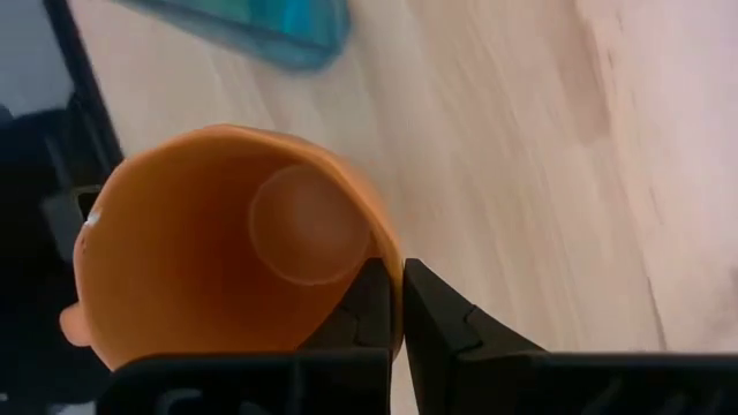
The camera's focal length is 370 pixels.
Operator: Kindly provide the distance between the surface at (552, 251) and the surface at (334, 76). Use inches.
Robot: about 7.4 inches
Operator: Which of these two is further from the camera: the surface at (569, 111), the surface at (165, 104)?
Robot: the surface at (165, 104)
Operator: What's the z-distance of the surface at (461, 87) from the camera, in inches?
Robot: about 9.6 inches
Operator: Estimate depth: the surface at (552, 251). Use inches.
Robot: about 9.8 inches
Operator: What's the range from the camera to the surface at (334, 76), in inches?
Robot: about 10.0 inches
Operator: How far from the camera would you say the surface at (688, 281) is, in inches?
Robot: about 9.4 inches
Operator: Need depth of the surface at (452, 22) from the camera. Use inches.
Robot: about 9.4 inches
